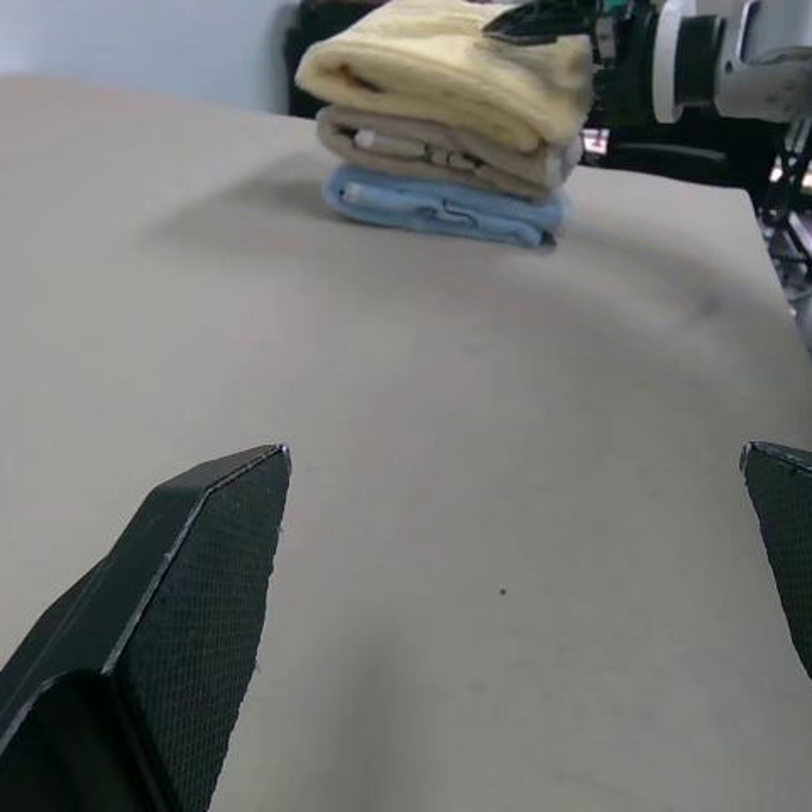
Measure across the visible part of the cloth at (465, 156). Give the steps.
Actual size ≈ 16.8 cm
Opposite edges: (318, 137), (571, 170)
Size in pixels = √((571 - 318)² + (170 - 137)²) = 255 px
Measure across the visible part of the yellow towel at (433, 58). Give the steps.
Actual size ≈ 16.2 cm
Opposite edges: (338, 34), (589, 99)
Size in pixels = √((589 - 338)² + (99 - 34)²) = 259 px
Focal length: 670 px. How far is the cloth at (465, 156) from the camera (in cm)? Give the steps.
Depth = focal length · actual size / size in pixels = 670 · 16.8 / 255 = 44.1 cm
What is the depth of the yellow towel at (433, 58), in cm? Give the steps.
Depth = focal length · actual size / size in pixels = 670 · 16.2 / 259 = 41.9 cm
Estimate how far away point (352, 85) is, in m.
0.409
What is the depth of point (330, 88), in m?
0.408
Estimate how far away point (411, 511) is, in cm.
22.3
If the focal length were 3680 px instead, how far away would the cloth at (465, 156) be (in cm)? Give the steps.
Depth = focal length · actual size / size in pixels = 3680 · 16.8 / 255 = 242.4 cm
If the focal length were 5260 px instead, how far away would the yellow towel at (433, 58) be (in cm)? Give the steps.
Depth = focal length · actual size / size in pixels = 5260 · 16.2 / 259 = 329.0 cm
